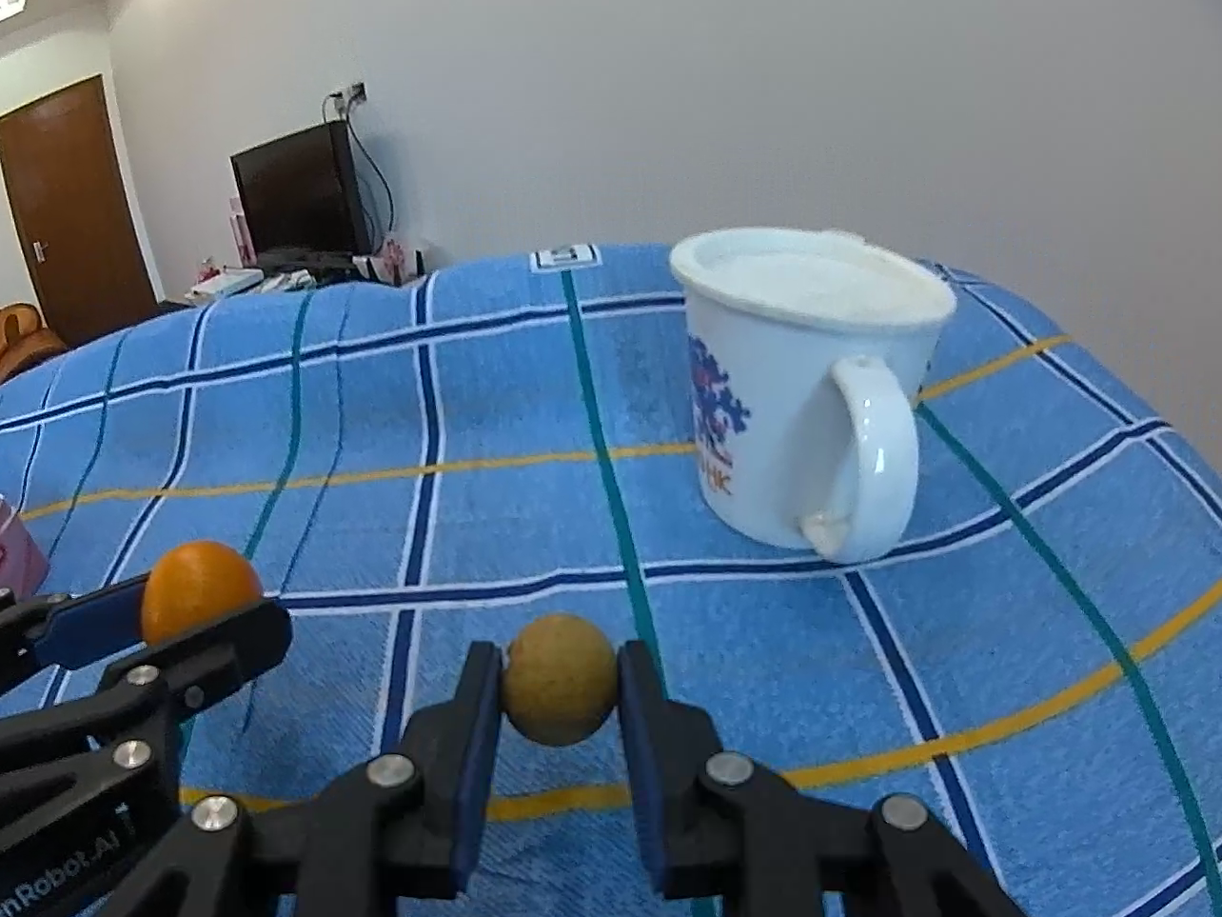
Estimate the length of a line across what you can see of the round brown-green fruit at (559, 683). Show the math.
True size ≈ 2.7 cm
Edge pixels: (559, 614), (559, 746)
Apparent size = 746 - 614 = 132 px
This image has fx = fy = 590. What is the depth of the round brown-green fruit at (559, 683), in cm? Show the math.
Distance from the camera = focal length · true size / apparent size = 590 · 2.7 / 132 = 12.1 cm
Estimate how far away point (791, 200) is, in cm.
93.4
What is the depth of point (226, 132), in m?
1.875
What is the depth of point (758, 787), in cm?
7.2
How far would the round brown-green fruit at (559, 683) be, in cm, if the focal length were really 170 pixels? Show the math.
Distance from the camera = focal length · true size / apparent size = 170 · 2.7 / 132 = 3.5 cm
